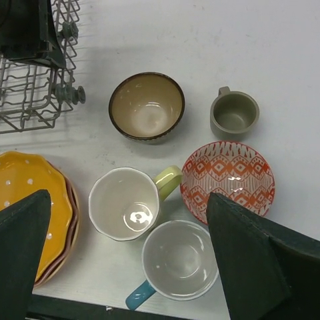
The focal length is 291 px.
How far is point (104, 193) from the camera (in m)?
0.345
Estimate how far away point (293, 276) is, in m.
0.069
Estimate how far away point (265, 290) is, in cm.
8.4
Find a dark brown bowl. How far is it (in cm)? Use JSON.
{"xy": [146, 107], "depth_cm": 47.5}
